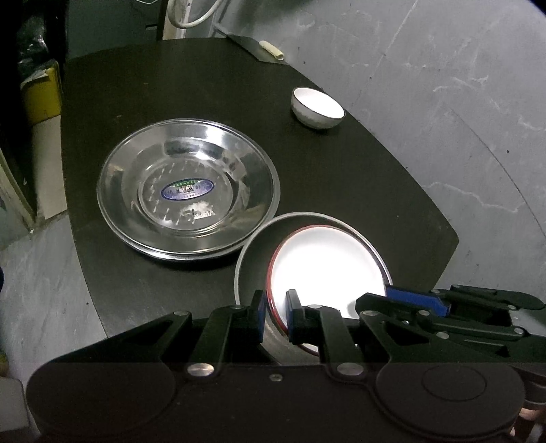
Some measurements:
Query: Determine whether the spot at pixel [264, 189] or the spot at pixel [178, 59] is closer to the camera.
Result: the spot at pixel [264, 189]
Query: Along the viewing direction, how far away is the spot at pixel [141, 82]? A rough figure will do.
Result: 306 millimeters
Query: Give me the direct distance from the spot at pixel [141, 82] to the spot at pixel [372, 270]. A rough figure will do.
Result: 406 millimeters
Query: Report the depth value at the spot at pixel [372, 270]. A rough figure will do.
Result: 171 millimeters
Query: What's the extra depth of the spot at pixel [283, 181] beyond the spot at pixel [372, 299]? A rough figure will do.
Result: 142 millimeters
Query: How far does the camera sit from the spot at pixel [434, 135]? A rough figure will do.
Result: 342 millimeters
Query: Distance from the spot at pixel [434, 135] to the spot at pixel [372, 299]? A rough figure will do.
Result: 353 millimeters
